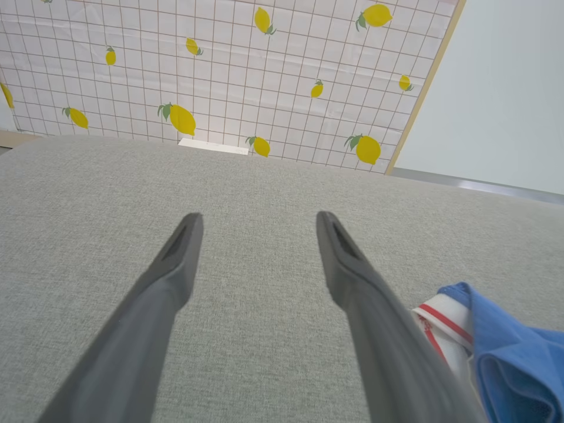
measured depth of the surface at (32,272) (m)	0.19
camera depth of the surface at (187,121) (m)	0.86
deeper object, the surface at (236,97) vs the surface at (208,339)	surface at (236,97)
the surface at (211,352) camera depth (m)	0.17
distant one of the surface at (423,17), the surface at (108,126)	surface at (108,126)
spatial distance the surface at (108,126) to the surface at (208,339) (m)	0.92
